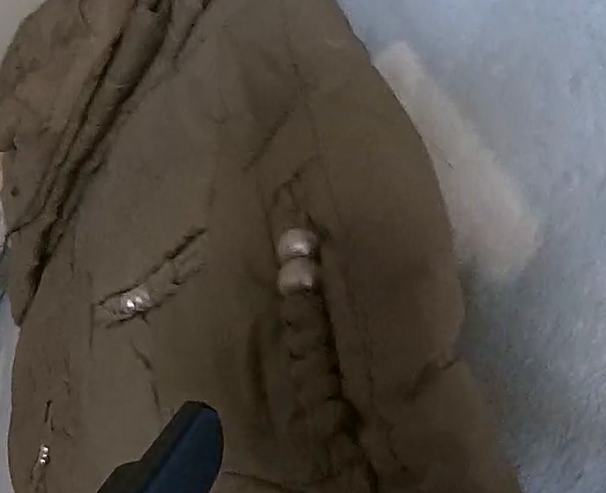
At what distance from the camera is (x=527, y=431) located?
0.112m

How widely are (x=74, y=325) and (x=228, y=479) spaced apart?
0.676 feet

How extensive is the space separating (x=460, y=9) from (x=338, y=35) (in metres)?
0.043

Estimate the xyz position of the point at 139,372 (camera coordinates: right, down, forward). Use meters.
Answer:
(-0.070, 0.051, 0.213)

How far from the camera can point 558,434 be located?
0.346 ft

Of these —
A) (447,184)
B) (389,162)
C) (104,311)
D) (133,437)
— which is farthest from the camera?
(104,311)

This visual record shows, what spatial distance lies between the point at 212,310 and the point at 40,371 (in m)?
0.304

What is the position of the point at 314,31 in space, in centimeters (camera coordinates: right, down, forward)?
(0.1, -6.8, 16.0)

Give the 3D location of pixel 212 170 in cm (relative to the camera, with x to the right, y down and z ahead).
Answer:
(-3.3, -2.7, 19.0)

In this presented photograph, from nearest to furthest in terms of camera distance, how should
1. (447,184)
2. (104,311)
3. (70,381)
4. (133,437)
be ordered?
(447,184), (133,437), (104,311), (70,381)

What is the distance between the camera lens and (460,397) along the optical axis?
0.327 feet

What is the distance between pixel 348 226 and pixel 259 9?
0.401 ft

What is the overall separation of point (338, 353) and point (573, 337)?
5.4cm

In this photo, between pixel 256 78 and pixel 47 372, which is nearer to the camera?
pixel 256 78

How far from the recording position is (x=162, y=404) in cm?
19.4

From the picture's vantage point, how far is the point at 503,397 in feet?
0.391

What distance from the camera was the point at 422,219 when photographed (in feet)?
0.381

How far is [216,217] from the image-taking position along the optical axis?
17.9 cm

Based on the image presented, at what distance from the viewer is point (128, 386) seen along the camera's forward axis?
219 millimetres

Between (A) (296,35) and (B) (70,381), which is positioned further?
(B) (70,381)

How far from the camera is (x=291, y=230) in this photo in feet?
0.449

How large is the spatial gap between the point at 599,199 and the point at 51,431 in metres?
0.391

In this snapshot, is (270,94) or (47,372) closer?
(270,94)
